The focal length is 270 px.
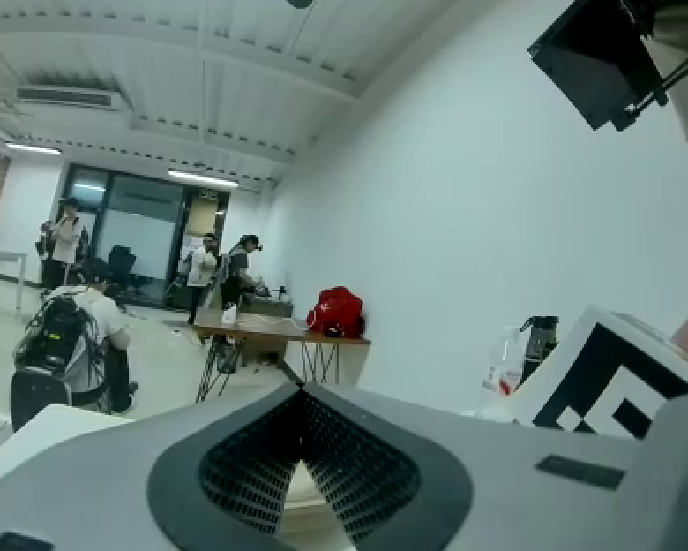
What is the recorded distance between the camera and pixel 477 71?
104.2 centimetres

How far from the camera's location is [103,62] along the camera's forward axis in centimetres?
143.8

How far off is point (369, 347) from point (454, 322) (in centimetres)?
59.6

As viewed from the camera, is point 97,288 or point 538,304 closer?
point 538,304

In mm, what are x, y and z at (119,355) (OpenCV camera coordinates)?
(-1257, 487, 1170)

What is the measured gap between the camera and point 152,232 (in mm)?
3338

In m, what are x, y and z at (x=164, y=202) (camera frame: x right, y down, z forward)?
(-2.719, -1.118, 3.414)

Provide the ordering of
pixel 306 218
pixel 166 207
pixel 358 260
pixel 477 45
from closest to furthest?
pixel 477 45 → pixel 358 260 → pixel 306 218 → pixel 166 207

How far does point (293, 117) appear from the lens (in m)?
2.585

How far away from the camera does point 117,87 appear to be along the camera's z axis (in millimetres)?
1816

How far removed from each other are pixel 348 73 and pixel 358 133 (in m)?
0.596

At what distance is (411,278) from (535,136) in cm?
81.7

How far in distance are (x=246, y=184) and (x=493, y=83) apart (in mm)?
3680

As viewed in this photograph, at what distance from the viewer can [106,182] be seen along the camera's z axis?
2997 millimetres

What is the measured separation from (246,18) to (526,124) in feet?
6.449

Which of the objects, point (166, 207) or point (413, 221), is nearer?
point (413, 221)

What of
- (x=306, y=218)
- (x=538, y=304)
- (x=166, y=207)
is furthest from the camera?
(x=166, y=207)

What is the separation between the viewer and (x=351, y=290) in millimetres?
1798

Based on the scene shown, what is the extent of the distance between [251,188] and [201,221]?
948 millimetres

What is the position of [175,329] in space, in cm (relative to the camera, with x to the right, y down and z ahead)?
(-223.6, 76.2, 311.6)

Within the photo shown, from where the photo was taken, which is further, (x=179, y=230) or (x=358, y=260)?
(x=179, y=230)

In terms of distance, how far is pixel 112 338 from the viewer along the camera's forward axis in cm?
109.7

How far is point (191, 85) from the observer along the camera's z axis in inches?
78.44
